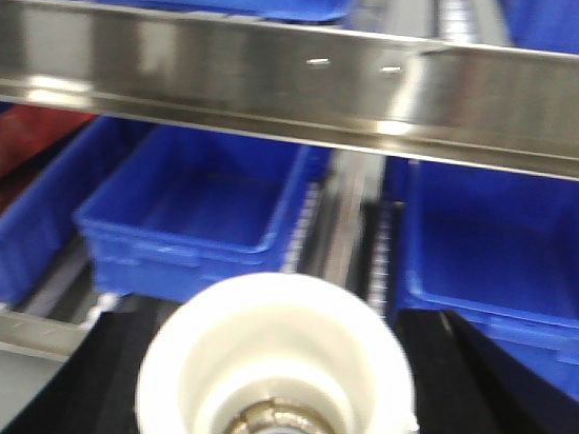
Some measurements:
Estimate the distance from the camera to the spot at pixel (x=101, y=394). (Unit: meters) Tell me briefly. 0.085 metres.
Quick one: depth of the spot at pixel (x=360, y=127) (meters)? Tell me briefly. Roughly 0.457 metres from the viewpoint.
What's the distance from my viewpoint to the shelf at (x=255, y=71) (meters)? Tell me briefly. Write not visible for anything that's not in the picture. 0.430 metres.
